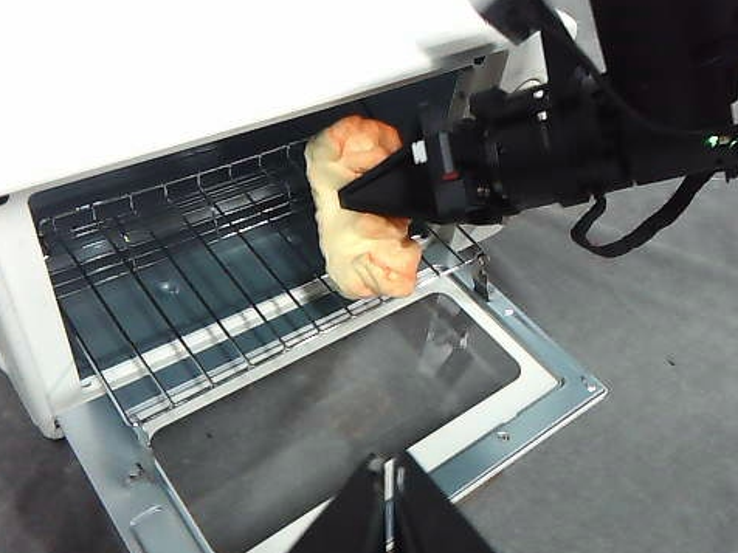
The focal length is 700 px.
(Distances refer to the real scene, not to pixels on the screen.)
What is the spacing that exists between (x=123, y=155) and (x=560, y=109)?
194mm

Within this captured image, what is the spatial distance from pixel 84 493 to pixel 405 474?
1.139 feet

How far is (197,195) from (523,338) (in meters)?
0.256

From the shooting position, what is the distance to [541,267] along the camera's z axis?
0.585m

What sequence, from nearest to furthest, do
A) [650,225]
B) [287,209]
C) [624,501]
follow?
[650,225] < [624,501] < [287,209]

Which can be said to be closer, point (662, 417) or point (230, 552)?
point (230, 552)

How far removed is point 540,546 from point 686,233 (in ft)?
1.177

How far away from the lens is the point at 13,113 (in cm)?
29.6

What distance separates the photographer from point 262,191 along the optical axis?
544 mm

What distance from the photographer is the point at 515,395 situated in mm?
437

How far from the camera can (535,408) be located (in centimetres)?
43.0

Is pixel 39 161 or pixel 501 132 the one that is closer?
pixel 39 161

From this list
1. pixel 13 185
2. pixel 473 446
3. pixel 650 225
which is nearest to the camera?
pixel 13 185

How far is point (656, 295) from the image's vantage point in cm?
58.0

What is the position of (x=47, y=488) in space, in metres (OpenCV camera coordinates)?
(-0.180, 0.119, 0.398)

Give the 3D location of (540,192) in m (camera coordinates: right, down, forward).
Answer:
(0.084, -0.041, 0.345)

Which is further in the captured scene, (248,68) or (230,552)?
(230,552)

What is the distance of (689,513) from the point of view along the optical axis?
0.441m

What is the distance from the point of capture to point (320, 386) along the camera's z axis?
0.470 meters

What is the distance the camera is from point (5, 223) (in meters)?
0.282

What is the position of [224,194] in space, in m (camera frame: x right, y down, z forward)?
(-0.109, -0.061, 0.535)

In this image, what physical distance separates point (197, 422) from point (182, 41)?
22.4 centimetres
